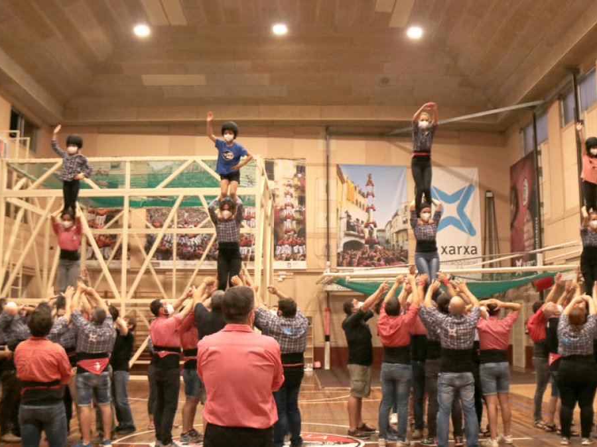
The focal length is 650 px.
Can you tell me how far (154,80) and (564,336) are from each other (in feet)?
49.6

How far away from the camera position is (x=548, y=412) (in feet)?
29.8

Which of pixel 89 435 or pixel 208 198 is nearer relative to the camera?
pixel 89 435

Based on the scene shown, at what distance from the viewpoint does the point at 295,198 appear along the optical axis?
20337mm

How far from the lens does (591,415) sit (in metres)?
7.74

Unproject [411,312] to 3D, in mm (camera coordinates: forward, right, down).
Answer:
(7860, 1388, 1098)

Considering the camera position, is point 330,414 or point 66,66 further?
point 66,66

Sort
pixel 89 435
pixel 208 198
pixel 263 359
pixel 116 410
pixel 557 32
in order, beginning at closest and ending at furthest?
1. pixel 263 359
2. pixel 89 435
3. pixel 116 410
4. pixel 557 32
5. pixel 208 198

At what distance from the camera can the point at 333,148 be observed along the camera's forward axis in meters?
20.7

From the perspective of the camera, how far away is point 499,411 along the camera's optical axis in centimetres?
1125

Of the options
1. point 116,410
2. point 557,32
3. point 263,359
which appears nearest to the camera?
point 263,359

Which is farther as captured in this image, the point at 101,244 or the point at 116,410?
the point at 101,244

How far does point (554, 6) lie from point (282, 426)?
11949 mm

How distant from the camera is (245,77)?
19.2m

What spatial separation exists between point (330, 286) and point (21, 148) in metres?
9.88

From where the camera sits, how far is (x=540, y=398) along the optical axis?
9.38m

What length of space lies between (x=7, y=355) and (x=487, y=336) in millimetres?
5947

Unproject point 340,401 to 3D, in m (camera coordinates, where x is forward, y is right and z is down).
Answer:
(12.51, 0.82, 3.47)

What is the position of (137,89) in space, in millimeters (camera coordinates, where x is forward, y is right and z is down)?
(19861, -4883, -4096)

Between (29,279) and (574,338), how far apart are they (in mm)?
16532

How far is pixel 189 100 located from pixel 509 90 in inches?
382

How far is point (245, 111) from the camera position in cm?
2028

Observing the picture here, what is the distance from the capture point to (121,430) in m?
9.33
